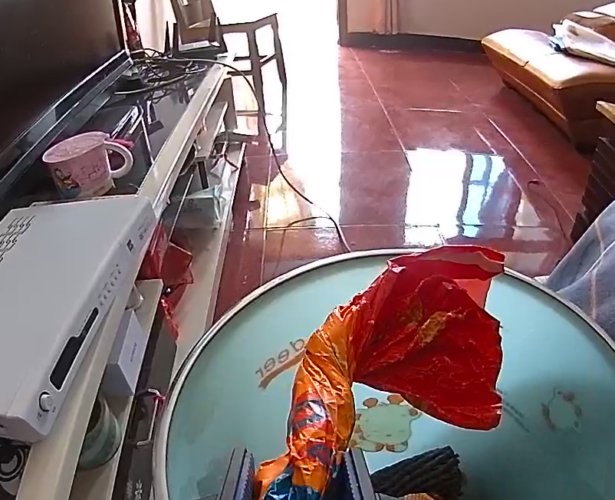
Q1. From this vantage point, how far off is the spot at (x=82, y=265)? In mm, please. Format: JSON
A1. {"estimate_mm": 454}

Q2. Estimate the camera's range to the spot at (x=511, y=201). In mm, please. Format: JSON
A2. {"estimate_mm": 1563}

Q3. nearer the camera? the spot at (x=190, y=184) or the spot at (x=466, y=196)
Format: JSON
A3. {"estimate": "spot at (x=190, y=184)"}

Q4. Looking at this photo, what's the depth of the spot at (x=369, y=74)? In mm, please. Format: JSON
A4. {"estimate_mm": 2720}

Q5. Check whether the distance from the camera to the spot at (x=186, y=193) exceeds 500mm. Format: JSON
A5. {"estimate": true}

